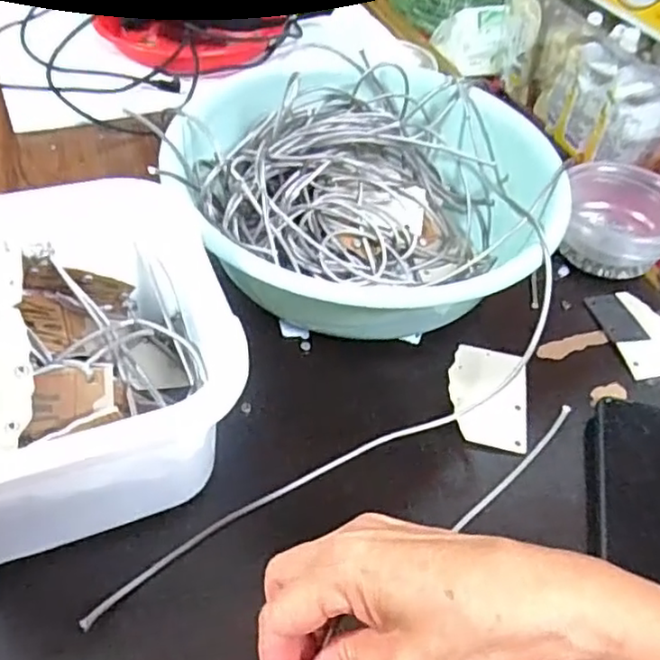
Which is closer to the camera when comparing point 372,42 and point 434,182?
point 434,182

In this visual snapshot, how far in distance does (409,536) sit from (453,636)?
42 mm

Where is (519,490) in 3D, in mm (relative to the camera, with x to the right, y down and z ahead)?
(125, 105, 429)

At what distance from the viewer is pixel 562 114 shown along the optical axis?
74.9cm

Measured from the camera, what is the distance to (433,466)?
44.1 centimetres

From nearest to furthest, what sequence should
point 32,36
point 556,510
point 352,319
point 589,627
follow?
point 589,627
point 556,510
point 352,319
point 32,36

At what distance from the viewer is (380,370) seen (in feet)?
1.606

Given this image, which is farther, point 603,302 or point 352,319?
point 603,302

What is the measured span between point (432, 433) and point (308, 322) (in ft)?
0.398

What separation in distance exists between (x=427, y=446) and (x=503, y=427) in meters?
0.056

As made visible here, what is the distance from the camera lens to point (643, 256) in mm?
552

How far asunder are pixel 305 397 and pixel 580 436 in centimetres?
19.4

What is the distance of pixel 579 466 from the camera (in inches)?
17.40

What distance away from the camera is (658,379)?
49.3cm

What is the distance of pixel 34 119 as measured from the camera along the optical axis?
0.720 meters

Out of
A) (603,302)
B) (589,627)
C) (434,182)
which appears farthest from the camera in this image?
(434,182)

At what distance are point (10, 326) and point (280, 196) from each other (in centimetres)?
24.4

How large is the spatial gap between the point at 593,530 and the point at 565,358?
0.146 m

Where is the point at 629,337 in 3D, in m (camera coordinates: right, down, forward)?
(0.238, 0.006, 0.518)

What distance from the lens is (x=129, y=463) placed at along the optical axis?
0.336 m

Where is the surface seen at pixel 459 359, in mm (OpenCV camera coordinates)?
(98, 22, 494)

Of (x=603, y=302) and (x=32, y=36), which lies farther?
(x=32, y=36)

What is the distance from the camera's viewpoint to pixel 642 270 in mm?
554
